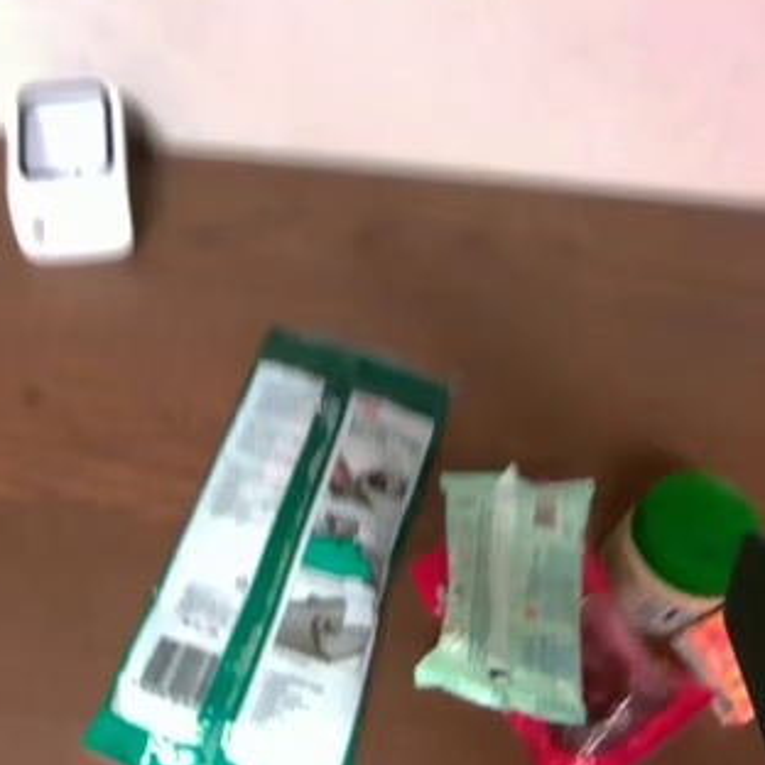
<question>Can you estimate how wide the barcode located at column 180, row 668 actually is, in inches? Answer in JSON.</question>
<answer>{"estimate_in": 1.5}</answer>
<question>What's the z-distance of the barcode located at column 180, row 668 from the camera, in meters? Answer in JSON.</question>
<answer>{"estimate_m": 0.440}</answer>
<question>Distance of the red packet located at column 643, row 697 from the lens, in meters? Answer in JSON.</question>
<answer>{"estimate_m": 0.429}</answer>
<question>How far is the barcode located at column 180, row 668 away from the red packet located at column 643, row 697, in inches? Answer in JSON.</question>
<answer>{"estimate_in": 10.0}</answer>
